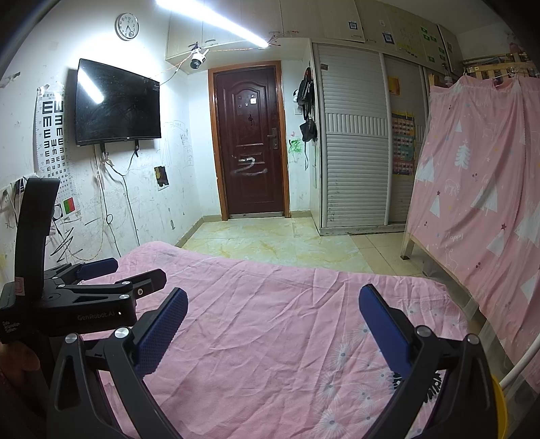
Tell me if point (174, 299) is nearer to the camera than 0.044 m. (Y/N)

N

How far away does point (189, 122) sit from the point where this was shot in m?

roughly 2.28 m

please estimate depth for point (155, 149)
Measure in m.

roughly 1.59 m

